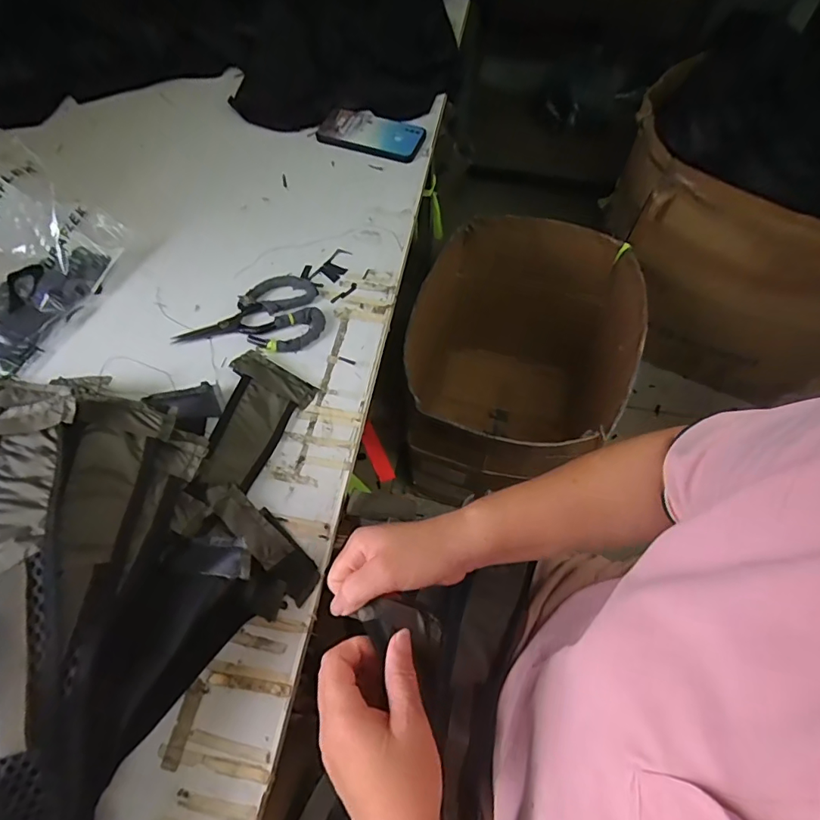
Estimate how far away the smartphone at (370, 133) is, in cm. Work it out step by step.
Edges: (323, 121), (421, 145)
Real size across the view: about 15.9 cm
Size in the image = sqrt((421 - 323)^2 + (145 - 121)^2) = 101 px
Focal length: about 490 px
Depth = focal length * real size / size in the image = 490 * 15.9 / 101 = 77.1 cm
